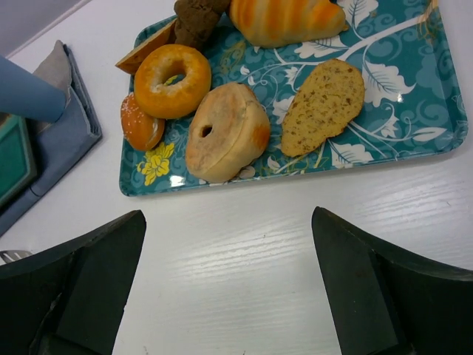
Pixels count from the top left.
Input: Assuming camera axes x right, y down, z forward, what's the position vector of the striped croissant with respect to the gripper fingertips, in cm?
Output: (4.1, -18.6, 16.3)
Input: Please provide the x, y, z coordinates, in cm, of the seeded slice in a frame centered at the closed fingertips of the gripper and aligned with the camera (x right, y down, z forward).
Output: (9.1, -9.4, 12.3)
